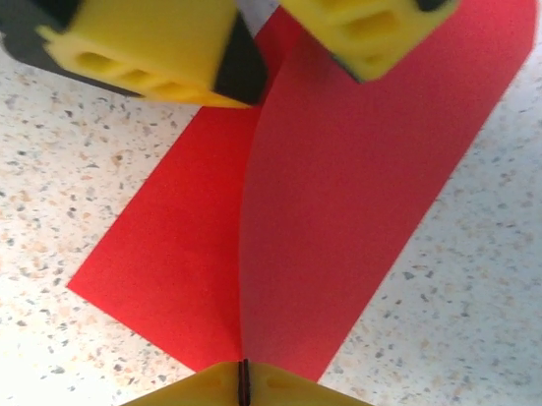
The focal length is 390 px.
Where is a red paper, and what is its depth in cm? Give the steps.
Pixel: (351, 159)
Endpoints: (267, 100), (429, 205)
Size in the image = sqrt((429 - 267)^2 + (205 - 100)^2) = 193 px
Actual size: about 8.0 cm
Depth = focal length * actual size / size in the image = 390 * 8.0 / 193 = 16.2 cm
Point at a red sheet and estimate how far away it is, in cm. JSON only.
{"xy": [161, 270], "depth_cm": 14.2}
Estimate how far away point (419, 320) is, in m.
0.161
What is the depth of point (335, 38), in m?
0.076
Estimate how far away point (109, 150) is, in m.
0.139
